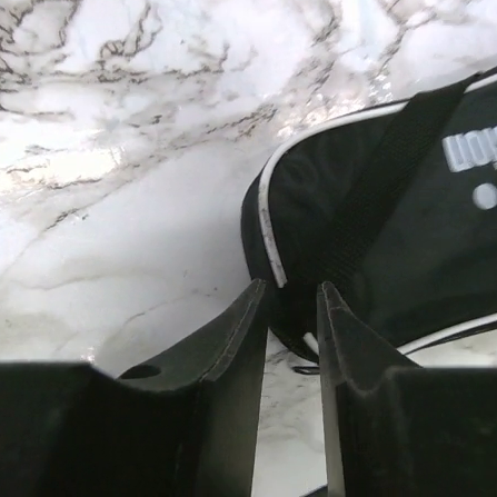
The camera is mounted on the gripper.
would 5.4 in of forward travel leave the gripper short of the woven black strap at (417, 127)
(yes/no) no
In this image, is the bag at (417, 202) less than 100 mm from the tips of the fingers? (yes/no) yes
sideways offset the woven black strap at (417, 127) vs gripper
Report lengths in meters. right: 0.050 m
